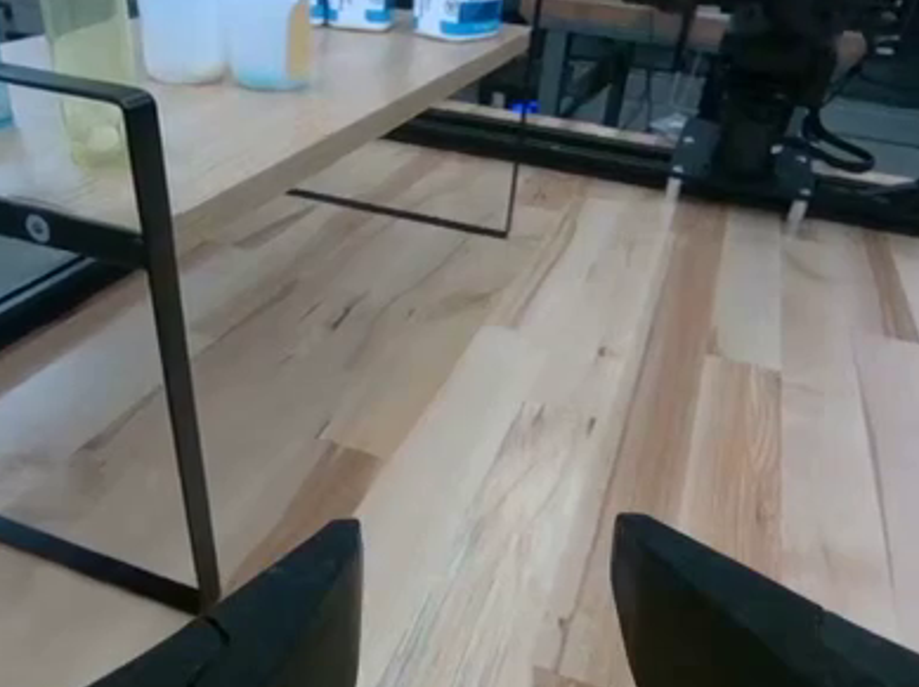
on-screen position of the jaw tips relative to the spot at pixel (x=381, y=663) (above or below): above
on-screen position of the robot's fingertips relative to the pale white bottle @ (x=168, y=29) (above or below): below
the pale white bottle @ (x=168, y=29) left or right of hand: left
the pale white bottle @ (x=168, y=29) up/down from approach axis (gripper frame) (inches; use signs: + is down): -4
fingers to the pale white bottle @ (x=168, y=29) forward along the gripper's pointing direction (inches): 10
